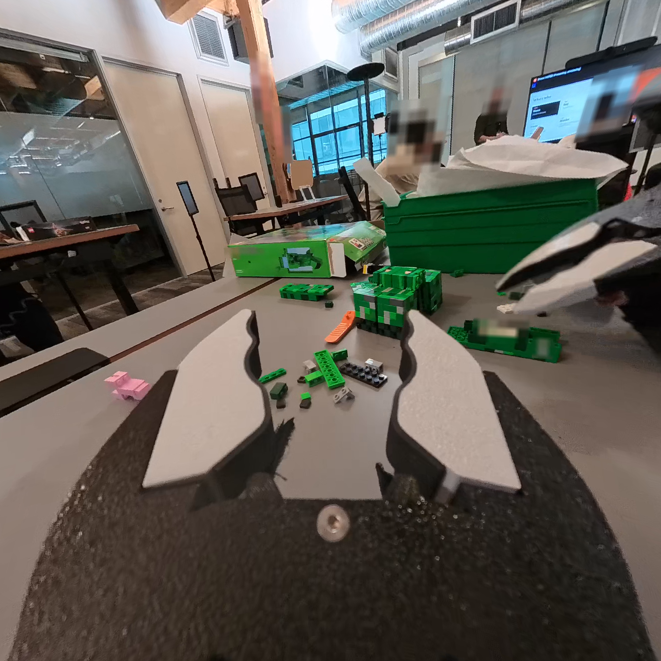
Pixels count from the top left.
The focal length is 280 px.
What's the camera depth reading for pixel (x=300, y=457)? Reply in plain English. 0.20m, roughly.
Find the depth of pixel (x=172, y=548). Reply in plain English. The depth is 0.05m.
Which is farther away in this picture, pixel (x=294, y=259) or pixel (x=47, y=71)? Reply in plain English. Pixel (x=47, y=71) sits farther back.
